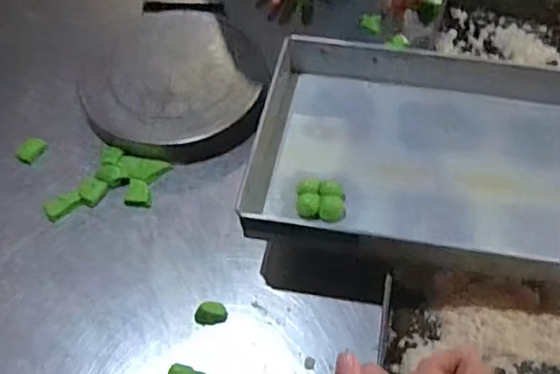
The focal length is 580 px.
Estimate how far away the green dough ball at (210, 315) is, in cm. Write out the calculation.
Opposite edges: (194, 313), (227, 313)
Physical size ≈ 4.6 cm
Size in the image = 227 - 194 = 33 px
Depth = focal length × physical size / size in the image = 580 × 4.6 / 33 = 80.8 cm
